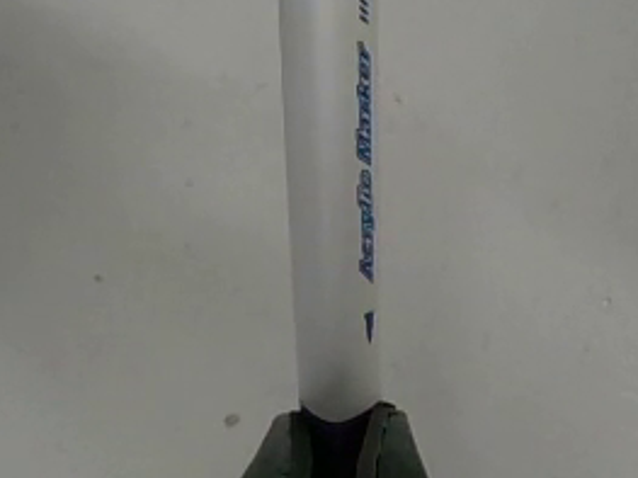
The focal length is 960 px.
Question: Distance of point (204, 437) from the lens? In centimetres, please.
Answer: The camera is 31.5 cm from point (204, 437).

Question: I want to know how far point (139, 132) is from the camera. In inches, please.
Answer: Roughly 13.1 in from the viewpoint.

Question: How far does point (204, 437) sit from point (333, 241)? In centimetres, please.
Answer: Around 20.0 cm, point to point.

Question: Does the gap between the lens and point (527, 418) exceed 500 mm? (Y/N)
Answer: N

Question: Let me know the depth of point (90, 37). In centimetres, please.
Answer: 34.2 cm from the camera.

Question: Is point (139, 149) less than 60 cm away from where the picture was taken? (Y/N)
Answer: Y

